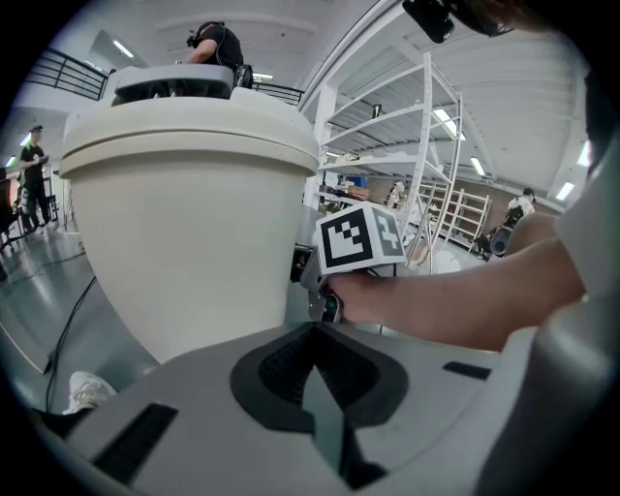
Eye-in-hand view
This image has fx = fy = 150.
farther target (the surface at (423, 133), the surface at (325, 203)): the surface at (325, 203)
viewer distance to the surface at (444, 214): 42.3 inches
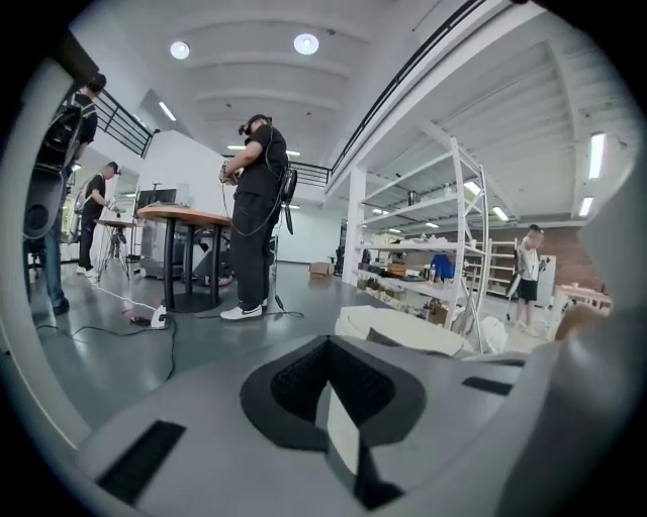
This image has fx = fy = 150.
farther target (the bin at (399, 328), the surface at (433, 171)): the surface at (433, 171)
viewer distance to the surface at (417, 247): 57.2 inches
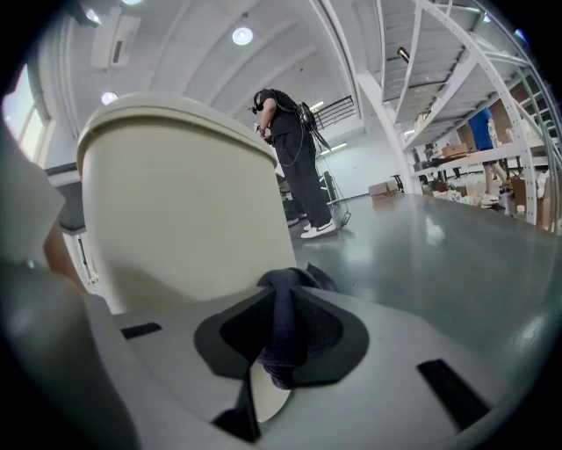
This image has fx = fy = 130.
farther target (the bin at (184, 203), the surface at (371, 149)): the surface at (371, 149)
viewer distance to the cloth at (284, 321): 3.6 inches
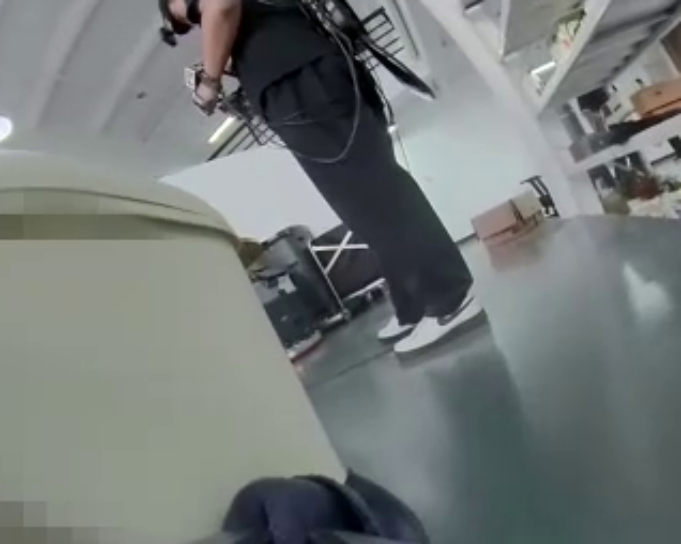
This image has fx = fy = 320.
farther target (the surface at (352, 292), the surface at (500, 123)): the surface at (500, 123)
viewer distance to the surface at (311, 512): 3.6 inches
